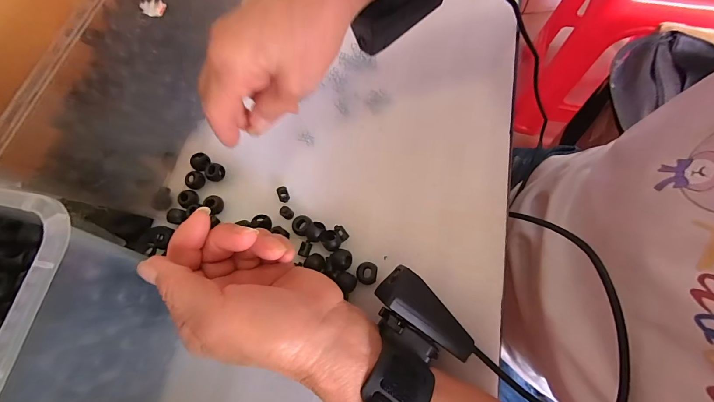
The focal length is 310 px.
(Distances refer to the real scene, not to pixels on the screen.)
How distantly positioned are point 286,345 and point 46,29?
591 millimetres

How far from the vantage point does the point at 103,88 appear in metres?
0.38

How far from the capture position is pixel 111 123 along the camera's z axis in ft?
1.22

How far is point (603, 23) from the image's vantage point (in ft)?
3.30

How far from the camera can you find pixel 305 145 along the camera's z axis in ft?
1.10

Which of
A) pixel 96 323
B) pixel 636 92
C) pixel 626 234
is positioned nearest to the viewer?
pixel 96 323

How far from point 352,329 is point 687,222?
22.5 centimetres

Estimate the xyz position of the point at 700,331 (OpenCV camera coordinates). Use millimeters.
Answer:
(195, 74, 178)

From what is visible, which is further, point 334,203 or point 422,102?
point 422,102

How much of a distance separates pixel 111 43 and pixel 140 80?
0.247 feet

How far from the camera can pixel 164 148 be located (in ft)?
1.15

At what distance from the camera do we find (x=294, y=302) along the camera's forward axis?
0.620ft

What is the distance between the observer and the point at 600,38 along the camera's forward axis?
1.05 metres

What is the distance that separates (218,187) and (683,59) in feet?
3.59

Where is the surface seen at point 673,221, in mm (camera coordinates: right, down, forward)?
(211, 14, 208)

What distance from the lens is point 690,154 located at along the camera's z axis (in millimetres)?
213

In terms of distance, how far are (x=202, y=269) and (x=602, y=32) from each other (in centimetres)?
136.5

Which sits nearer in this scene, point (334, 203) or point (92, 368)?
point (92, 368)

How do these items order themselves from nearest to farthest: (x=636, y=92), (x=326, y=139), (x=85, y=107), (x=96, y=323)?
(x=96, y=323) < (x=326, y=139) < (x=85, y=107) < (x=636, y=92)

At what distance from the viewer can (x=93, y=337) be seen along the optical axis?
19.6cm

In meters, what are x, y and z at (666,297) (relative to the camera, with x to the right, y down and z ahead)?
(0.197, 0.061, 0.200)

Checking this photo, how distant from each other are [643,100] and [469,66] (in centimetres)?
67.1

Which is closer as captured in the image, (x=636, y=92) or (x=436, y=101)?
(x=436, y=101)
